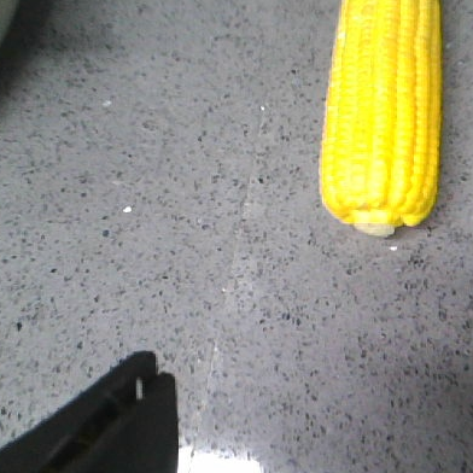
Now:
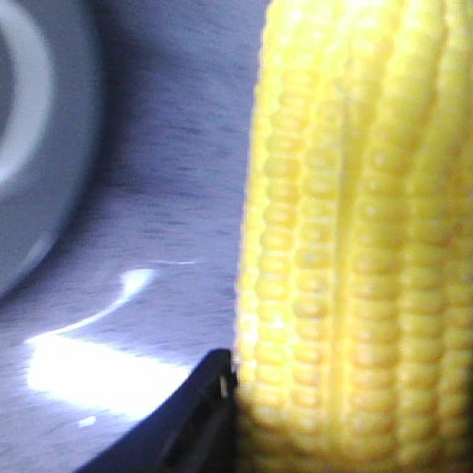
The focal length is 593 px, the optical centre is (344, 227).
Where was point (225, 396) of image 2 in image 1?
on the gripper
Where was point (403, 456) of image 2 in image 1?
moved
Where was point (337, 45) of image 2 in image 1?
out of view
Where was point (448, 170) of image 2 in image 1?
moved
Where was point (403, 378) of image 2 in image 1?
moved
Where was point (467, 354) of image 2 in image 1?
moved
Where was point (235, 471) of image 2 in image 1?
on the gripper
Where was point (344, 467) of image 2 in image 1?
moved
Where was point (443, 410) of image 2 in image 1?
moved
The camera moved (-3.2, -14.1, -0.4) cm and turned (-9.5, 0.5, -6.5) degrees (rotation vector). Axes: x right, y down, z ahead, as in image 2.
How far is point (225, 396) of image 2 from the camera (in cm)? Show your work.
Same point in image 1: it moves with the camera, so can't triangulate
Estimated depth ≈ 9.4 cm
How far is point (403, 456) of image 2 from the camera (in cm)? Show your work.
Same point in image 1: it moved, so can't triangulate
Estimated depth ≈ 8.6 cm
